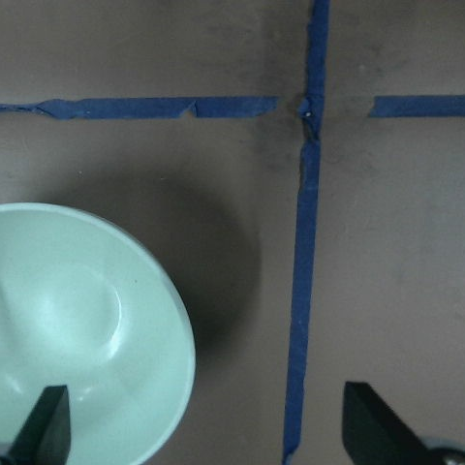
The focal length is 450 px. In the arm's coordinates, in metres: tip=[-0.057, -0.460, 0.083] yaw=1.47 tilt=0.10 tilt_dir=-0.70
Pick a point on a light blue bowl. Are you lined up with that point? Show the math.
Light blue bowl: pixel (23, 297)
Spot straight below the gripper: (202, 313)
Gap right in the picture ≈ -0.096 m
Gap up in the picture ≈ 0.010 m
Picture right, in the arm's axes = (cos(yaw), sin(yaw)) = (cos(1.47), sin(1.47)) = (0.101, 0.995)
Picture up, in the arm's axes = (-sin(yaw), cos(yaw)) = (-0.995, 0.101)
Move = gap right · picture right + gap up · picture up = -0.096 · (0.101, 0.995) + 0.010 · (-0.995, 0.101) = (-0.020, -0.095) m
Target = tip + move = (-0.057, -0.460) + (-0.020, -0.095) = (-0.077, -0.555) m
Distance to move = √((-0.020)² + (-0.095)²) = 0.097 m
Lined up (within 0.02 m)? 0.097 ≥ 0.02, so no
